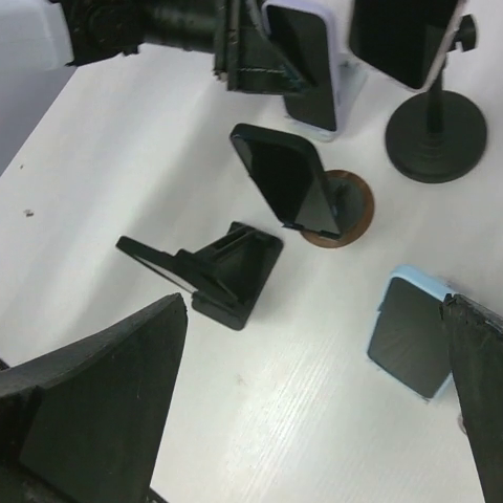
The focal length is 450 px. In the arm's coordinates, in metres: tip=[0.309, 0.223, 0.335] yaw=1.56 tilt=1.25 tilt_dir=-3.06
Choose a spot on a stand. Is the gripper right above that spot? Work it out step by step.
Stand: at (435, 152)
Spot straight below the gripper: (393, 376)
Error right in the image ~ 0.056 m
Error up in the image ~ 0.235 m
Image right, in the arm's axes = (cos(yaw), sin(yaw)) = (cos(1.56), sin(1.56)) = (0.011, 1.000)
Image up, in the arm's axes = (-sin(yaw), cos(yaw)) = (-1.000, 0.011)
Move = error right * image right + error up * image up = 0.056 * (0.011, 1.000) + 0.235 * (-1.000, 0.011) = (-0.234, 0.059) m
Target = tip + move = (0.309, 0.223) + (-0.234, 0.059) = (0.075, 0.282) m
Length of the move = sqrt((-0.234)**2 + 0.059**2) = 0.241 m
Lined up (within 0.02 m)? 0.241 >= 0.02, so no
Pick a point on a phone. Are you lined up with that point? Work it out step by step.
Phone: at (401, 36)
Spot straight below the gripper: (393, 376)
Error right in the image ~ 0.034 m
Error up in the image ~ 0.213 m
Image right, in the arm's axes = (cos(yaw), sin(yaw)) = (cos(1.56), sin(1.56)) = (0.011, 1.000)
Image up, in the arm's axes = (-sin(yaw), cos(yaw)) = (-1.000, 0.011)
Move = error right * image right + error up * image up = 0.034 * (0.011, 1.000) + 0.213 * (-1.000, 0.011) = (-0.213, 0.036) m
Target = tip + move = (0.309, 0.223) + (-0.213, 0.036) = (0.096, 0.259) m
Length of the move = sqrt((-0.213)**2 + 0.036**2) = 0.216 m
Lined up (within 0.02 m)? 0.216 >= 0.02, so no
